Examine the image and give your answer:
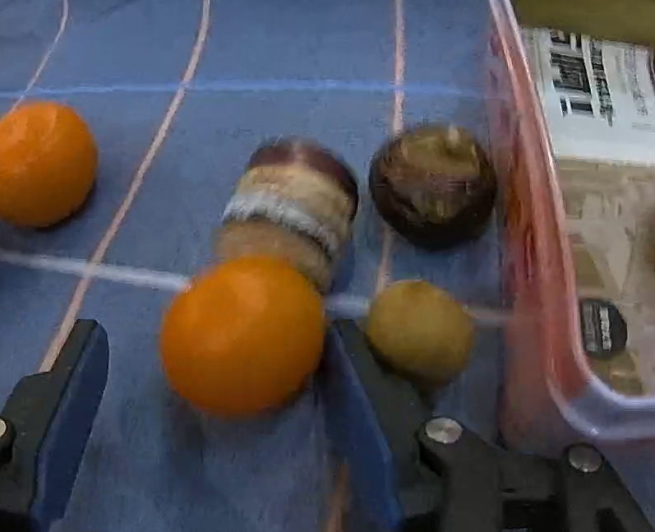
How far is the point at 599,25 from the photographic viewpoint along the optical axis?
0.163 m

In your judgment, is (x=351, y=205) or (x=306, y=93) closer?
(x=351, y=205)

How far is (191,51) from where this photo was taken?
0.677 ft

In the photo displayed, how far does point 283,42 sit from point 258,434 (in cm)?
15.9

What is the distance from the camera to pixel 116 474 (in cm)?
11.4

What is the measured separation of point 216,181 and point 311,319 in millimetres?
79

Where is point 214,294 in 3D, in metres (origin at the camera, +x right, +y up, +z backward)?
(-0.023, -0.006, -0.103)

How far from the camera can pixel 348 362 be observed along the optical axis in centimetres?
10.0

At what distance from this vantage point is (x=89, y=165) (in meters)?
0.153

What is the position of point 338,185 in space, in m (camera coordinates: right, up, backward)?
(0.003, 0.021, -0.130)

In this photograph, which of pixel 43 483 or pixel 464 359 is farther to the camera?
pixel 464 359

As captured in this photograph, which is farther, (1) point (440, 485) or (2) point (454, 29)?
(2) point (454, 29)

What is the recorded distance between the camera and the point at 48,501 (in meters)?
0.061

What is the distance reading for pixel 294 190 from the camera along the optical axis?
0.124 meters

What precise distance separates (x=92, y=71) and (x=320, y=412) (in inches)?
7.46

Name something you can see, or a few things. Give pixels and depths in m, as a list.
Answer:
- orange (243, 335): 0.099 m
- small brownish fruit (419, 327): 0.106 m
- open pink tin (532, 374): 0.096 m
- dark fruit (432, 185): 0.133 m

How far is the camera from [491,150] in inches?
6.47

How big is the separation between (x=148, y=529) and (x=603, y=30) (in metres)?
0.225
